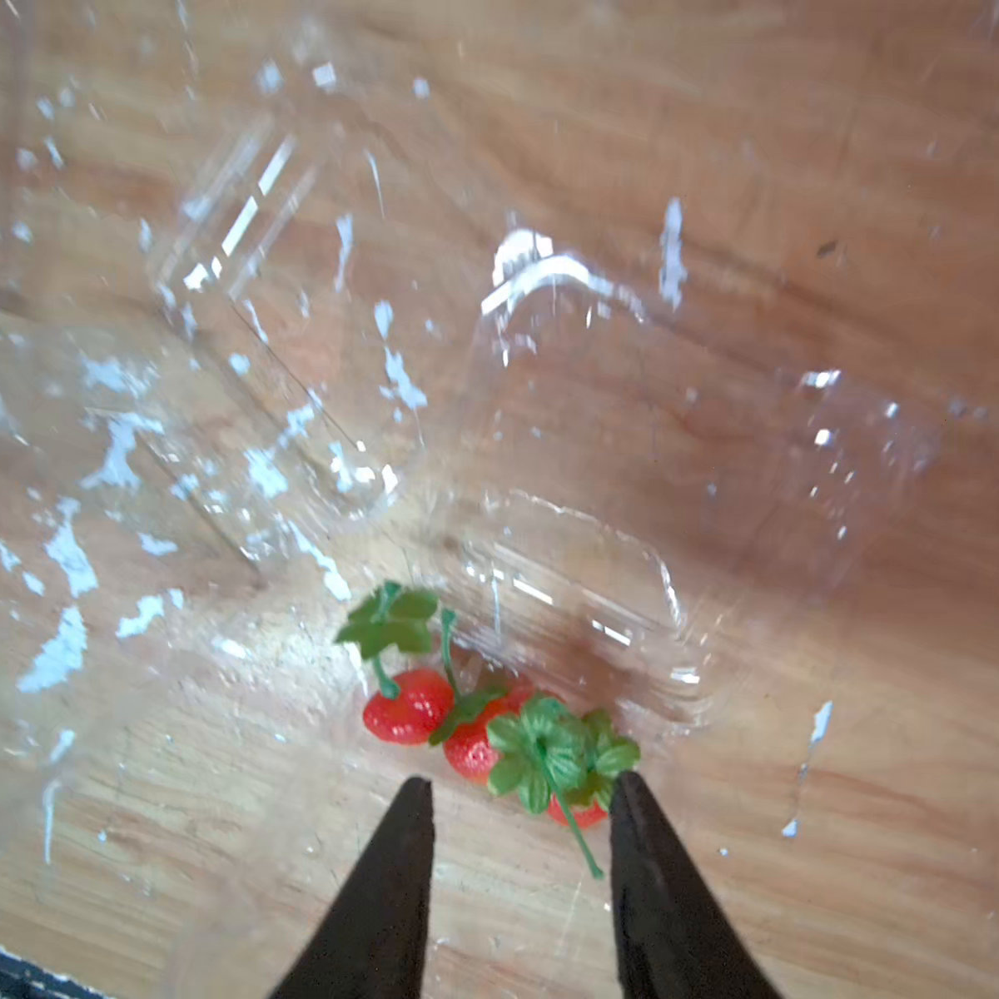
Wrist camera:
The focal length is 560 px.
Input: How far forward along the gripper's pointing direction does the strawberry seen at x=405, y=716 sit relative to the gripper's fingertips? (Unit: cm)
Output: 5.1 cm along the approach axis.
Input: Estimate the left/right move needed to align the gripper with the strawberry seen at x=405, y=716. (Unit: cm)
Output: Should be 3.5 cm left.
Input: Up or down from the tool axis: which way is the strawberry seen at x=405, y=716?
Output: Go down.
